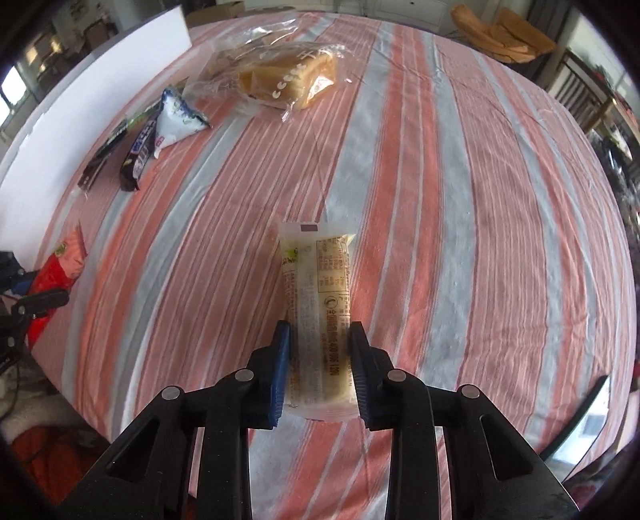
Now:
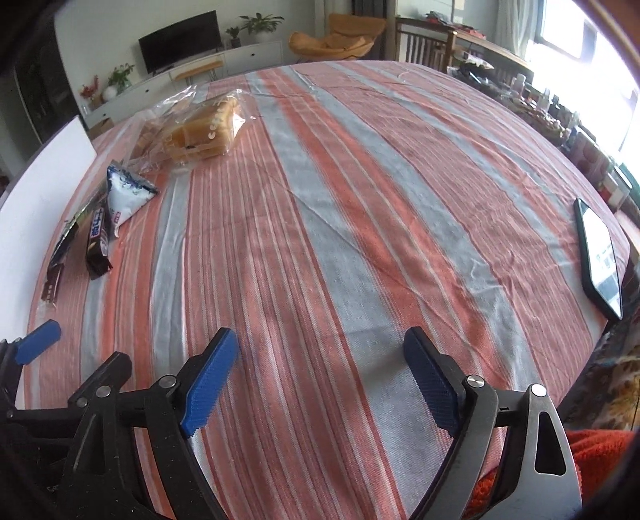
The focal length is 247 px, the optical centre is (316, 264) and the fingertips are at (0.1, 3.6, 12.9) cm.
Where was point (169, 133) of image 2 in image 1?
[240, 71]
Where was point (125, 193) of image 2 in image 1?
[175, 120]
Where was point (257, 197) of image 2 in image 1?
[289, 188]
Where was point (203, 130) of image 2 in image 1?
[273, 81]
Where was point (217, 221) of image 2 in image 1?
[239, 194]
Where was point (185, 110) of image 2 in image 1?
[276, 46]
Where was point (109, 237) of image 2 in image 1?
[149, 156]
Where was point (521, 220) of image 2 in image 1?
[534, 371]
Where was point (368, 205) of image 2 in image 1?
[390, 264]
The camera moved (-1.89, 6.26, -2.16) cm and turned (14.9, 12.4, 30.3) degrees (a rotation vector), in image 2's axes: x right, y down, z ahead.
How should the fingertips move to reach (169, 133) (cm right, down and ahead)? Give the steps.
Match in image 1: (240, 71)
Lens distortion: large, but it mostly cancels out here
With the camera's turn undone = (240, 71) rotated by (-14.9, -12.4, -30.3) degrees = (119, 213)
Parallax in y = 213 − 133 = 80 px
Pixels from centre = 213 − 264 = -51 px
Depth = (focal length × move down − pixels from centre × move ahead) ÷ parallax = (247 × 6.26 − (-51) × (-2.16)) ÷ 80 = (1546.22 − 110.16) ÷ 80 = 1436.06 ÷ 80 = 18.0 cm
Right of the camera ≈ -13.9 cm
Down from the camera ≈ -12.5 cm
From the fingertips = (right, down, depth) − fingertips = (-13.9, -12.5, 18.0) − (0.1, 3.6, 12.9) = (-14.0, -16.1, 5.1) cm
Between the fingers? no
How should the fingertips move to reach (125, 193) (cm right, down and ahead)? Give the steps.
Match in image 1: (175, 120)
Lens distortion: too large to triangulate
Depth by eye ≈ 15.9 cm
Right of the camera ≈ -16.4 cm
Down from the camera ≈ -6.1 cm
From the fingertips = (right, down, depth) − fingertips = (-16.4, -6.1, 15.9) − (0.1, 3.6, 12.9) = (-16.5, -9.7, 3.0) cm
Between the fingers? no
